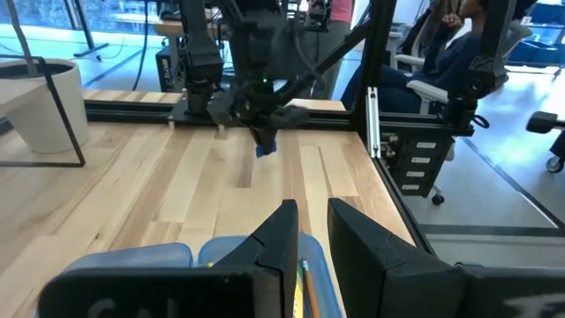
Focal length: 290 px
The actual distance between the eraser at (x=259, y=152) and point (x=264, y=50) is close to twenty centimetres.
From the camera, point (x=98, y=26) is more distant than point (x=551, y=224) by two hundred eight centimetres.
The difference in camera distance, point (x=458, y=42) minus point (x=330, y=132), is eighty-four centimetres.
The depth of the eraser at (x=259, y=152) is fifty-two centimetres.
